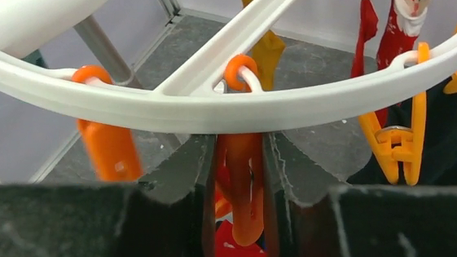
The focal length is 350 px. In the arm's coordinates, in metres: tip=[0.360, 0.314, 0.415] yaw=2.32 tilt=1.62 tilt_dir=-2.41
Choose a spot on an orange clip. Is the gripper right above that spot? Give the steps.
Orange clip: at (107, 139)
Where the gripper would land: (242, 118)
Error right in the picture ≈ -0.036 m
Error up in the picture ≈ -0.025 m
Picture right, in the arm's axes = (cos(yaw), sin(yaw)) = (cos(2.32), sin(2.32)) = (-0.681, 0.732)
Picture up, in the arm's axes = (-sin(yaw), cos(yaw)) = (-0.732, -0.681)
Move = error right · picture right + error up · picture up = -0.036 · (-0.681, 0.732) + (-0.025) · (-0.732, -0.681) = (0.043, -0.009) m
New position = tip + move = (0.360, 0.314) + (0.043, -0.009) = (0.403, 0.305) m
Length of the move = √(0.043² + (-0.009)²) = 0.044 m
Lined up (within 0.02 m)? 0.044 ≥ 0.02, so no
